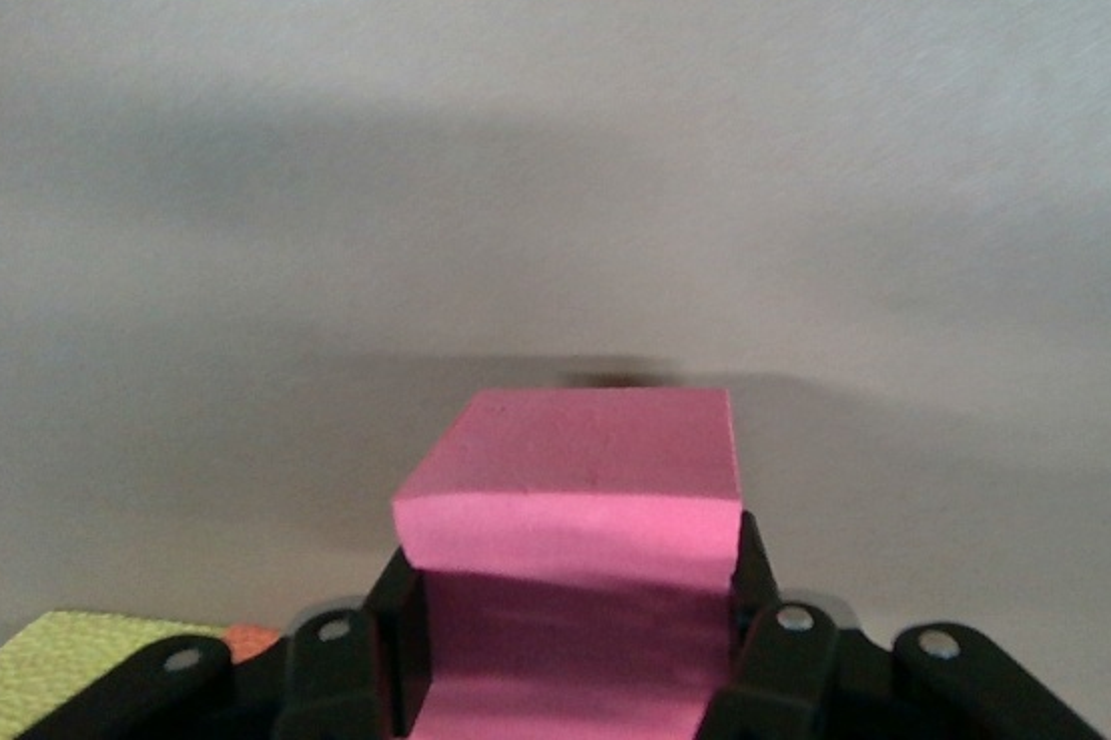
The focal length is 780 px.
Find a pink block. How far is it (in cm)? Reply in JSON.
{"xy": [566, 520], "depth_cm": 12.5}
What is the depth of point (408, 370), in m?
0.220
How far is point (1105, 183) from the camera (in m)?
0.200
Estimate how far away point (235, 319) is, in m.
0.221
